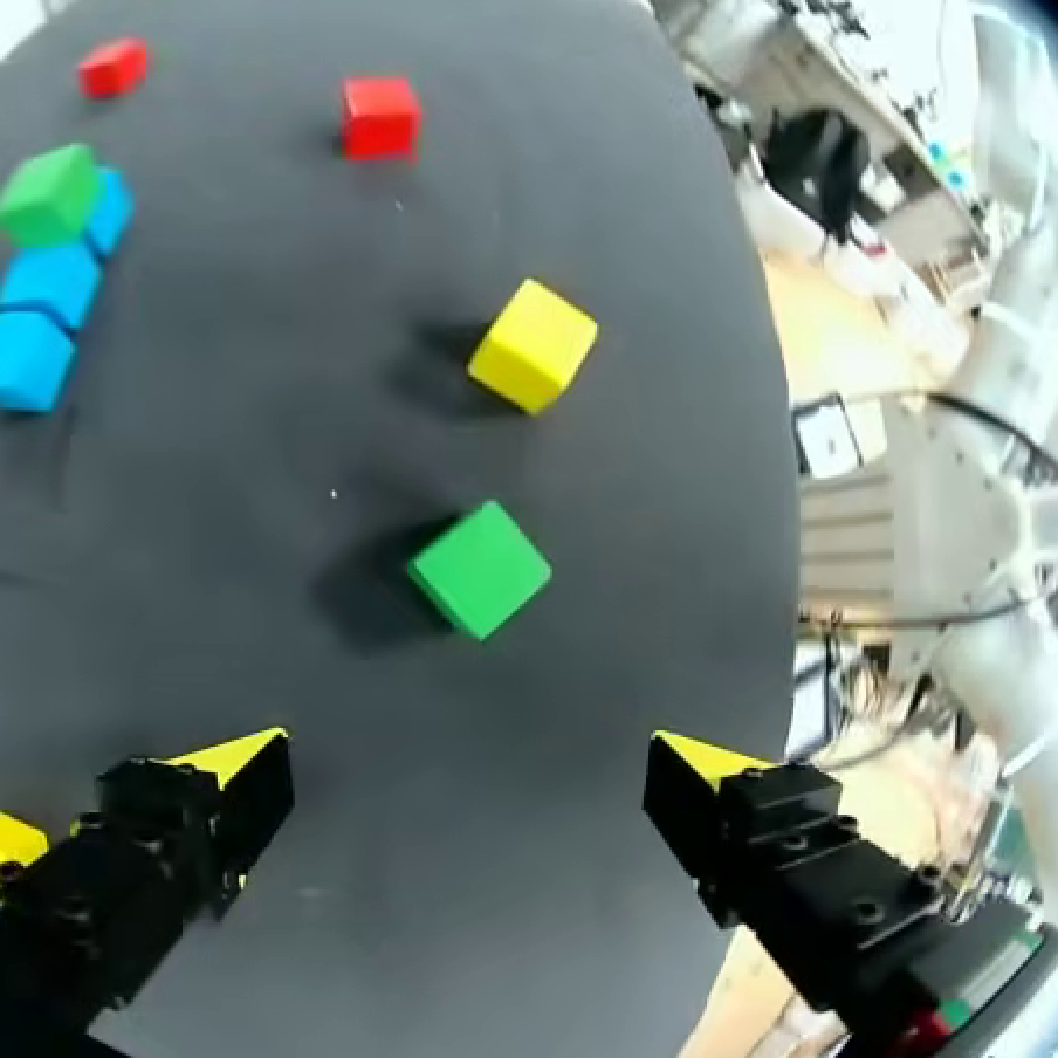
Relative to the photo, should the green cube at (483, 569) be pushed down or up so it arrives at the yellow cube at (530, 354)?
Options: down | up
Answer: up
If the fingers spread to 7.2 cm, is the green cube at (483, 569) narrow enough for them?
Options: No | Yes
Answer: Yes
